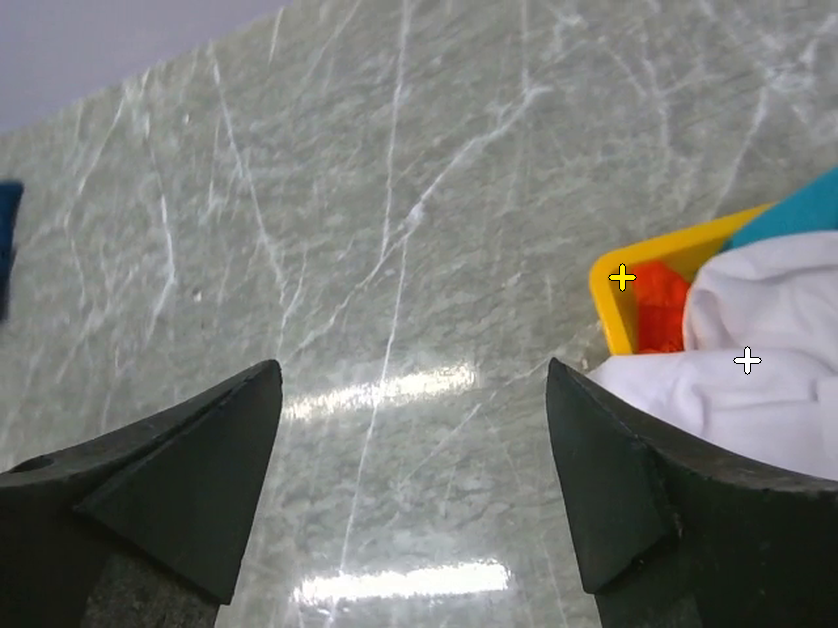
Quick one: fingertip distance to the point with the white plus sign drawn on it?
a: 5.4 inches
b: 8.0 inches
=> b
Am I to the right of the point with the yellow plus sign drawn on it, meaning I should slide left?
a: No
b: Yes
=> a
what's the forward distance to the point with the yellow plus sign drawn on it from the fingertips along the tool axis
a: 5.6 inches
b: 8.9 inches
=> a
